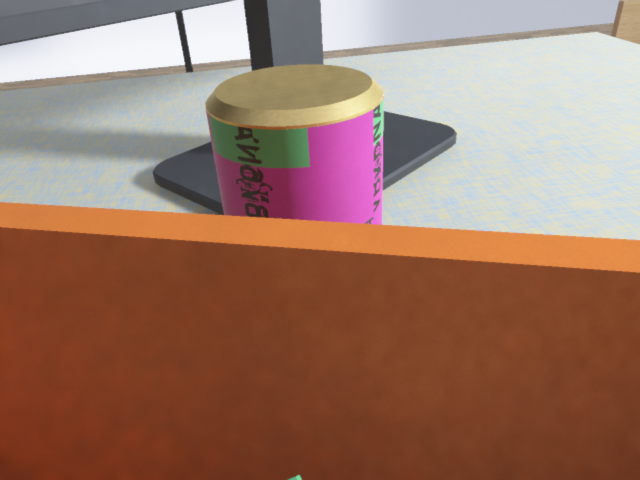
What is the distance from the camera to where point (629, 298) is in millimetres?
92

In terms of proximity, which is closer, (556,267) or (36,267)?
(556,267)

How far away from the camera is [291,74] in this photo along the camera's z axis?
203 mm

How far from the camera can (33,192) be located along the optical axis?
409 mm

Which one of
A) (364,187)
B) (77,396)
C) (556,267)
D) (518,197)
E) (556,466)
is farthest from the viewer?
(518,197)

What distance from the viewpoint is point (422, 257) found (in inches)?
3.79

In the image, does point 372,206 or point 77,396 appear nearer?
point 77,396

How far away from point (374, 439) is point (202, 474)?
0.189 feet

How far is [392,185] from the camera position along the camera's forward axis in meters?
0.39

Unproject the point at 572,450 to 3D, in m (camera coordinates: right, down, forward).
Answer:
(0.056, 0.047, 0.115)

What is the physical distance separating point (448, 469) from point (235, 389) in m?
0.06

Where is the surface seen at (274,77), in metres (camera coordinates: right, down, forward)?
(-0.018, -0.063, 0.200)

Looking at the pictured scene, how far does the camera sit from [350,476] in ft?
0.45

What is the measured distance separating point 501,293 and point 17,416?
145mm

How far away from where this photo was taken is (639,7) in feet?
7.95

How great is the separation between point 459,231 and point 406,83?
1.773 feet

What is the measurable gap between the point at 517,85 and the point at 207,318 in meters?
0.56

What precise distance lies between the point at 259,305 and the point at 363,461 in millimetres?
54

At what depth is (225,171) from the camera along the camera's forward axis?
18.7 cm

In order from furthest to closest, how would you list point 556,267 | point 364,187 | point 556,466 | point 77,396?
point 364,187
point 77,396
point 556,466
point 556,267

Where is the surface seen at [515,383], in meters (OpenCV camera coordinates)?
(0.041, 0.030, 0.108)

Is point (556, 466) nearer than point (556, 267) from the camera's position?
No

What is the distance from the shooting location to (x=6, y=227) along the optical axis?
114 millimetres
